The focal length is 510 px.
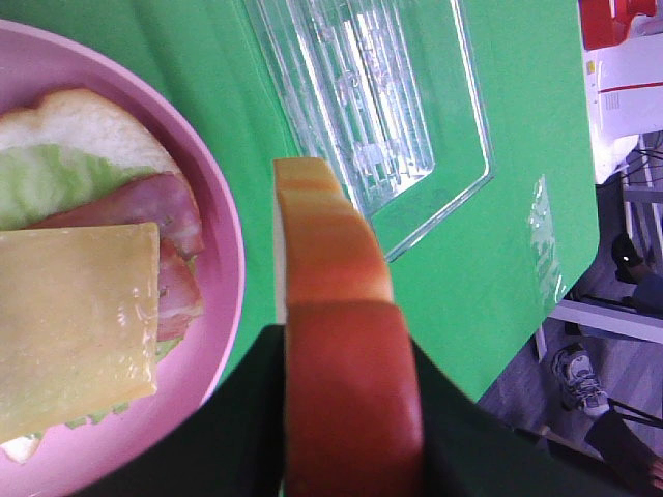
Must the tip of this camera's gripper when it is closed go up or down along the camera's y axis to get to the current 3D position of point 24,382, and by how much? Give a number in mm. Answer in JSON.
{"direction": "down", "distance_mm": 29}

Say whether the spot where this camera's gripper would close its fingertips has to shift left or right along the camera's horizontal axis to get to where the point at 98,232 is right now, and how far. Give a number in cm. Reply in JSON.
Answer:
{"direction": "left", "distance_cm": 9.3}

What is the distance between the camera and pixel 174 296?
9.43 inches

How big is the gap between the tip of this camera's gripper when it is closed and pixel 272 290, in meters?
0.198

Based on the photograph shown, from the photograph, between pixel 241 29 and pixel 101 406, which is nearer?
pixel 101 406

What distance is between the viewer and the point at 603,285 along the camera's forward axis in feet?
7.443

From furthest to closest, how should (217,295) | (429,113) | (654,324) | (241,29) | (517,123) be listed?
1. (654,324)
2. (517,123)
3. (429,113)
4. (241,29)
5. (217,295)

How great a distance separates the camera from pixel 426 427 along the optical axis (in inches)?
2.99

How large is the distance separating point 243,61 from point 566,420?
2366 millimetres

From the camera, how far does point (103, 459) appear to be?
0.239 meters

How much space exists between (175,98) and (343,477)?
0.233 m

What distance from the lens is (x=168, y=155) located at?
237mm

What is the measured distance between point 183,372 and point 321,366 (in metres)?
0.205

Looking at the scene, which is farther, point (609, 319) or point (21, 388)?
point (609, 319)

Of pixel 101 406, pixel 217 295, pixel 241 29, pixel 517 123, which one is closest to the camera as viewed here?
pixel 101 406

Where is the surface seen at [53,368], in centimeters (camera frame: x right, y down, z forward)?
(-11.0, 5.7, 20.6)

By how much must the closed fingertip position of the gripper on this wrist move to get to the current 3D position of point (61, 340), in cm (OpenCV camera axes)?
(-10.7, 1.4, 8.5)

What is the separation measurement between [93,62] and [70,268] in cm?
8.4

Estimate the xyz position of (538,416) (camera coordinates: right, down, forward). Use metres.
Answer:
(0.819, 0.750, 2.027)

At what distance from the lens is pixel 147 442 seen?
24.6 centimetres

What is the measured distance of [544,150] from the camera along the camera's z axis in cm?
52.1

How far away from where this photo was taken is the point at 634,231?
234.6 cm

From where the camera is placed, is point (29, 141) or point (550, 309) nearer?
point (29, 141)

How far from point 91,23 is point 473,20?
30.3 cm

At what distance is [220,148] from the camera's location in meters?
0.283

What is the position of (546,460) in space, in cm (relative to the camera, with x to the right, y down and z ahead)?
(2.8, 3.0, 6.7)

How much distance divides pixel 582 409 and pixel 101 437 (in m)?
2.294
